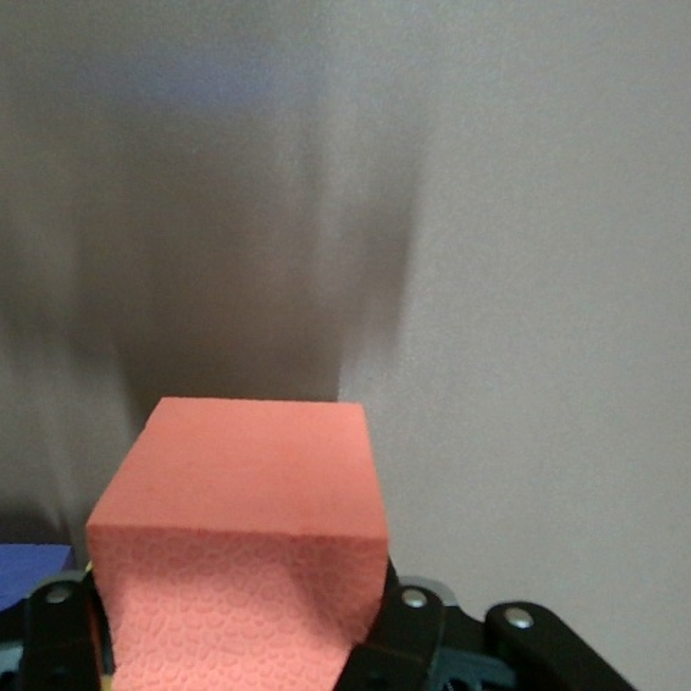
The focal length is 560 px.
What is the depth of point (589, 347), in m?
0.185
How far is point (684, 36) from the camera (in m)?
0.152
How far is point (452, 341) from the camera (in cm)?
18.4
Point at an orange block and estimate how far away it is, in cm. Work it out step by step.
Location: (236, 529)
Endpoints: (89, 544), (386, 544)
Size in the image = 386 − 89 = 297 px
True size ≈ 5.8 cm
Distance from the camera = focal length × true size / size in the image = 560 × 5.8 / 297 = 10.9 cm
